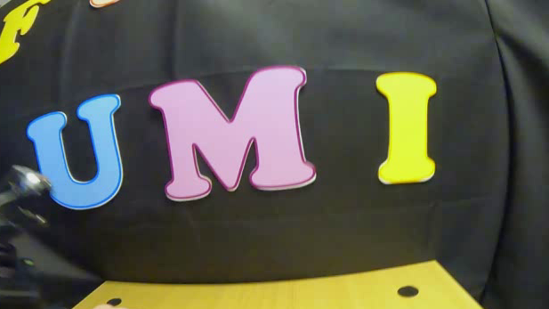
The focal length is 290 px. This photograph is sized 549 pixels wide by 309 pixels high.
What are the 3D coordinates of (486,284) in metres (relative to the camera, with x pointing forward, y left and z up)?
(0.693, -0.745, -0.488)

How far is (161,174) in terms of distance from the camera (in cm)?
66.4

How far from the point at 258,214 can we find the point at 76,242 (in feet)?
2.000

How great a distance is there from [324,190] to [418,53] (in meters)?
0.482

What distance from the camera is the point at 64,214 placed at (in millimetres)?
670

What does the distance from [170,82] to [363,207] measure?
0.589 meters

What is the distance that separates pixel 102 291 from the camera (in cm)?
73.5

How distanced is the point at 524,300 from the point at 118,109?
1368mm

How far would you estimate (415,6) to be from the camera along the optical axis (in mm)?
637

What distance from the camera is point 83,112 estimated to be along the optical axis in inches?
25.26

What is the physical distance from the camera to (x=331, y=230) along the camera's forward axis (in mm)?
674

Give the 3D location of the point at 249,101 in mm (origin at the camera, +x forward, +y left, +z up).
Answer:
(645, 58, 138)

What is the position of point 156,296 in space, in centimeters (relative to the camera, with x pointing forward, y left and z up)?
(70.5, 37.3, -46.1)

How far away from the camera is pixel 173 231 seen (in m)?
0.684

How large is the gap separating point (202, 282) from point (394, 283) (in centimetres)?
55.0

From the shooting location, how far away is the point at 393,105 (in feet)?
2.117

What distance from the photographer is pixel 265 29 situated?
639 mm

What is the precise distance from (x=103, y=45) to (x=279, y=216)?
28.63 inches
